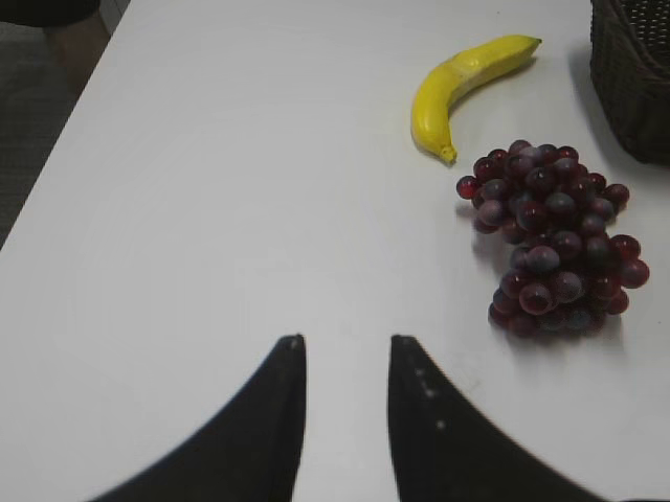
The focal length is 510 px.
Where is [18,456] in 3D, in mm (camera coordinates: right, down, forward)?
(-195, 137, 319)

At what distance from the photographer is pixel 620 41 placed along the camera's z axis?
37.6 centimetres

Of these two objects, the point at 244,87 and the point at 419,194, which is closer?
the point at 419,194

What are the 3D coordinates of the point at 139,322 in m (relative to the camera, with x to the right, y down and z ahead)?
(-0.137, 0.062, 0.363)

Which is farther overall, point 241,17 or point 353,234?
point 241,17

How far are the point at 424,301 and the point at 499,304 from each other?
0.169 feet

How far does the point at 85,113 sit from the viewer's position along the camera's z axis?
1.666 feet

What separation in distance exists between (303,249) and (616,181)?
24.1 centimetres

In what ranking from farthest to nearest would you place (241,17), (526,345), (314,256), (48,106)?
(48,106) > (241,17) > (314,256) > (526,345)

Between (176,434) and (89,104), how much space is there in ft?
1.160

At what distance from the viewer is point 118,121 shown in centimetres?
49.5

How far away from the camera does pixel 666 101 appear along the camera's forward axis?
0.346 metres

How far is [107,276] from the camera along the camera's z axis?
389mm

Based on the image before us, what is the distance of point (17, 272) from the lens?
1.316 feet

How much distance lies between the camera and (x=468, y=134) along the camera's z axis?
443mm

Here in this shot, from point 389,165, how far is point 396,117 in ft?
0.195

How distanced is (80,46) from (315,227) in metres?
1.164

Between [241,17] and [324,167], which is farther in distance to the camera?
[241,17]

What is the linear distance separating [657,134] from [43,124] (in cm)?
181.2

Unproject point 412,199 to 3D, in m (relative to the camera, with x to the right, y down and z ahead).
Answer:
(0.061, -0.027, 0.403)

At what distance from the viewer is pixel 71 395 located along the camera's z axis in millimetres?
338

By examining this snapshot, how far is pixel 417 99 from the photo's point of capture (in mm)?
436

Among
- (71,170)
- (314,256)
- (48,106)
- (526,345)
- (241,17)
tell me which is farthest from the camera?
(48,106)
